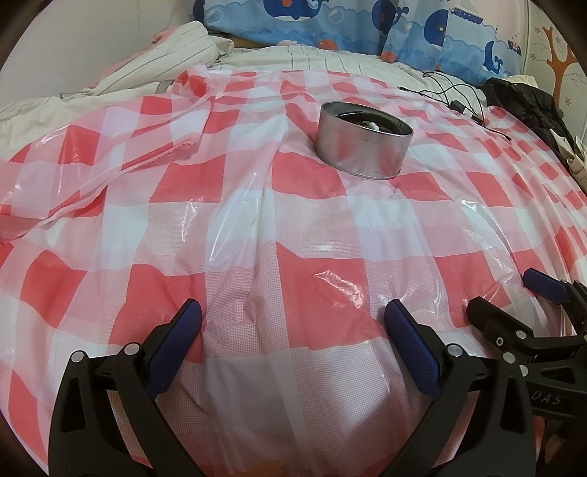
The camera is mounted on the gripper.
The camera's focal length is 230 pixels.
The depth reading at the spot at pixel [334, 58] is 23.4 inches.
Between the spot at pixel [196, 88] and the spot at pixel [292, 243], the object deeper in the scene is the spot at pixel [196, 88].
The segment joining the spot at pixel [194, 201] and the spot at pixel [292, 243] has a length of 3.1 inches.
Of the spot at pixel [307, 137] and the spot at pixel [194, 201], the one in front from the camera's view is the spot at pixel [194, 201].
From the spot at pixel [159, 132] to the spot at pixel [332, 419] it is 10.8 inches.
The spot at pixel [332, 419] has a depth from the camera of 2.8 inches.
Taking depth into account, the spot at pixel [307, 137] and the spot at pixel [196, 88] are 9.5 inches apart.
